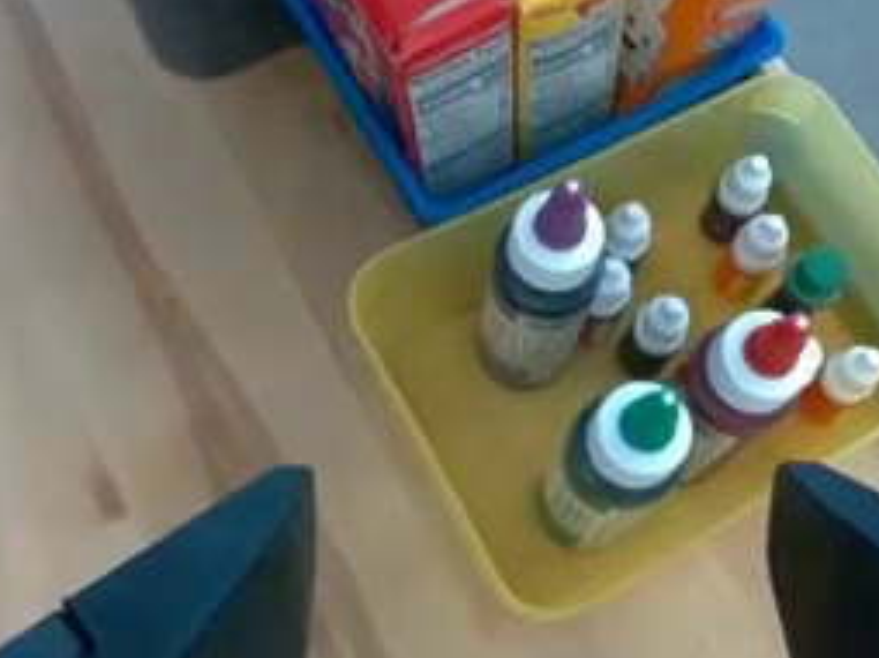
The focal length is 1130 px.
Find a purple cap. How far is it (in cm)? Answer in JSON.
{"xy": [562, 219], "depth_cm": 32.1}
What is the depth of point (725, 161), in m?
0.425
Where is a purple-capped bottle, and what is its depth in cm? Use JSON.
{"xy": [541, 292], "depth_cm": 33.6}
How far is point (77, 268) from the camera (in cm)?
42.2
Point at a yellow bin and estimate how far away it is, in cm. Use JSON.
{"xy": [486, 431], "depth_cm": 41.0}
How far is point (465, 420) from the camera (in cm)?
41.1
